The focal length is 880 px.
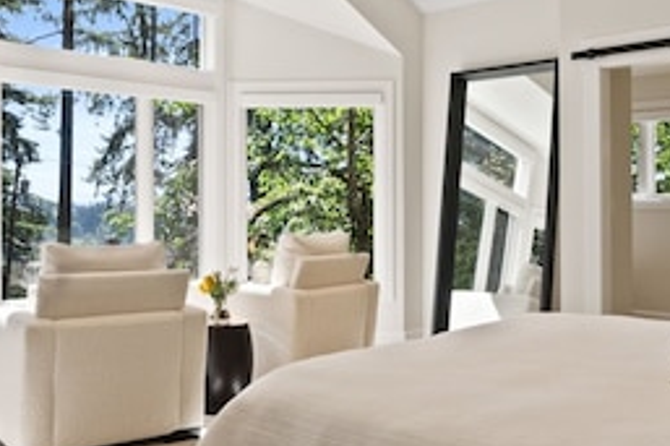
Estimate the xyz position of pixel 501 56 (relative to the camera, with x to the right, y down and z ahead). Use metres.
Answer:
(1.16, -1.18, 6.28)

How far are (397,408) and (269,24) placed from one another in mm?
5264

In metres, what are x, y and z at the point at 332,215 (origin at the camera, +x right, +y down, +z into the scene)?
(-0.03, -0.07, 6.95)

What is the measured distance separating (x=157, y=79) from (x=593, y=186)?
124 inches

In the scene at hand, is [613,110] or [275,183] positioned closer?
[613,110]

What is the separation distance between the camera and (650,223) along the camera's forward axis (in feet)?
24.6

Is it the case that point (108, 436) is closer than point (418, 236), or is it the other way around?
point (108, 436)

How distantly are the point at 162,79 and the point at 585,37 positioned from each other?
2.99m

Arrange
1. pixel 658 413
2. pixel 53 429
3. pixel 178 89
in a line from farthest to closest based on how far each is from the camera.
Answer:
pixel 178 89 > pixel 53 429 > pixel 658 413

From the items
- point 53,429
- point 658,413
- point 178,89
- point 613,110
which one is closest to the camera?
point 658,413

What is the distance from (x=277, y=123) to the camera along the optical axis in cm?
691

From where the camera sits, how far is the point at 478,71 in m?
6.38

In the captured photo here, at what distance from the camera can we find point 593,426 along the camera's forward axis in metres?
1.81

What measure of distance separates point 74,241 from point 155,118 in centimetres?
113

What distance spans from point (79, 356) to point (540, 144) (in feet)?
11.8

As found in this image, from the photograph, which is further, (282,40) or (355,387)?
(282,40)

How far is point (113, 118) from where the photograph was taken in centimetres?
620

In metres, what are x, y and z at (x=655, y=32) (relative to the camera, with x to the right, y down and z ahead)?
(1.69, -1.02, 4.81)

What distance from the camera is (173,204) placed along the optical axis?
6.61 m

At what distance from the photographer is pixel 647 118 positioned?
7475mm

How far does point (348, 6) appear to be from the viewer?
20.4ft

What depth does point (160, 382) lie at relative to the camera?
3930mm

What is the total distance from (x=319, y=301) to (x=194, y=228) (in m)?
1.92
